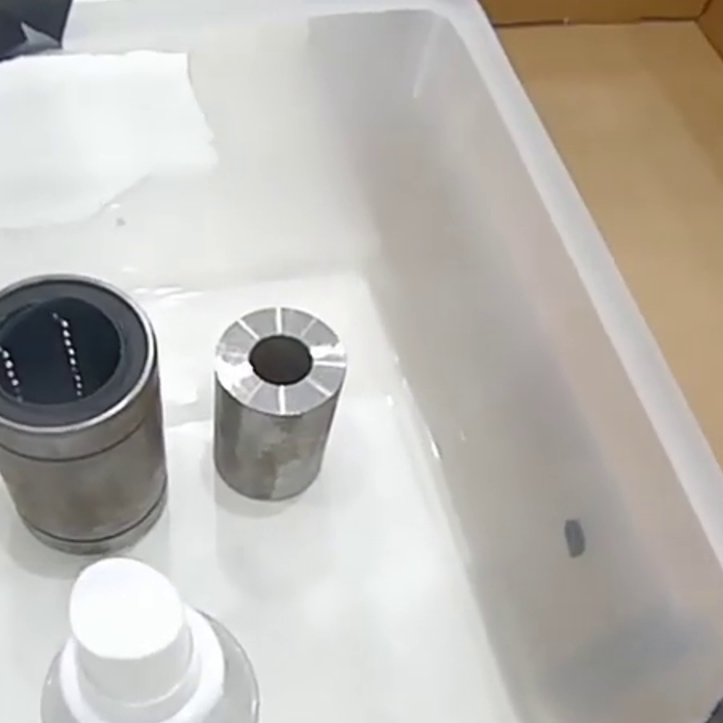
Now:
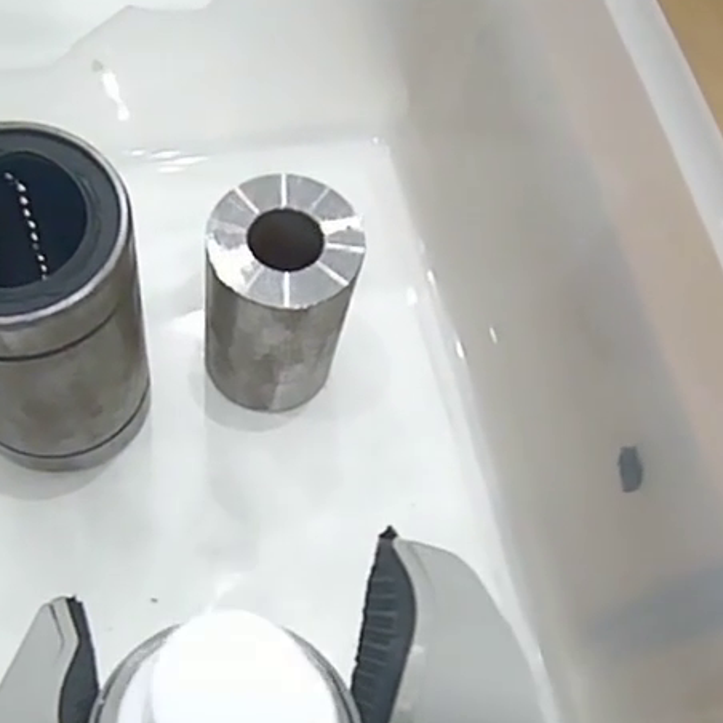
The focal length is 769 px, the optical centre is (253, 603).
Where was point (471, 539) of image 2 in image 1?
[448, 604]
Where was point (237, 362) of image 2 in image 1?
[242, 459]
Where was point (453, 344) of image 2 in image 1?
[427, 439]
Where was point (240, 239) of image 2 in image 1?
[243, 359]
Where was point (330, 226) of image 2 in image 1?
[318, 350]
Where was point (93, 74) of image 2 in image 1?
[118, 228]
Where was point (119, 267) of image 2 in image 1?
[147, 386]
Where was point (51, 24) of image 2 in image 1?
[85, 190]
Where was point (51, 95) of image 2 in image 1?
[85, 246]
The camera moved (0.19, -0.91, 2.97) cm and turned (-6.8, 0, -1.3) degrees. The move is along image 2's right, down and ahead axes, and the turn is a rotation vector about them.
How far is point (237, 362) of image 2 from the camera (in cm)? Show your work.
In image 1: (242, 459)
Lens distortion: small
Corrected for the turn = (242, 459) rotated by (6.8, 0, 1.3) degrees = (246, 362)
Disparity in x = 246 - 237 = 9 px, too small to triangulate
Depth by eye ≈ 20.2 cm
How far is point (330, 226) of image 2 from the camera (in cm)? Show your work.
In image 1: (318, 350)
Lens distortion: small
Corrected for the turn = (318, 350) rotated by (6.8, 0, 1.3) degrees = (328, 246)
Disparity in y = 246 - 226 = 20 px
Pixels from centre = 246 - 603 = -357 px
Depth = (focal length · move down - pixels from centre · move ahead) / disparity = (769 · (-0.91) - (-357) · 2.97) / 20 = (-699.79 - (-1060.29)) / 20 = 360.5 / 20 = 18.0 cm
